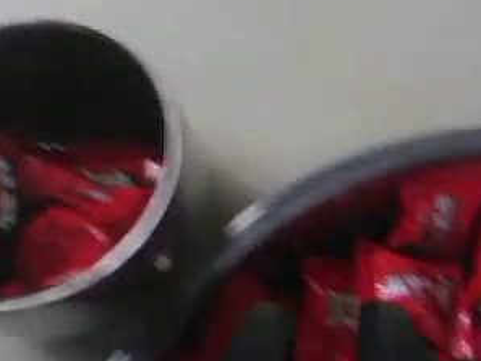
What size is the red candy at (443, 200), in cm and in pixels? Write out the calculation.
True size ≈ 2.6 cm
Edges: (434, 254), (449, 167)
Size in pixels = sqrt((449 - 434)^2 + (254 - 167)^2) = 88 px
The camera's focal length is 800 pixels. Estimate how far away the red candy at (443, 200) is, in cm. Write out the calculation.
Depth = focal length * true size / size in pixels = 800 * 2.6 / 88 = 23.6 cm
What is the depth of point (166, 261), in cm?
20.1
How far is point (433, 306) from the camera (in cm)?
22.3
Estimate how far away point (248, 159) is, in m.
0.25
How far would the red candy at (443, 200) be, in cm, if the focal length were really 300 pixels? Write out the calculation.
Depth = focal length * true size / size in pixels = 300 * 2.6 / 88 = 8.9 cm
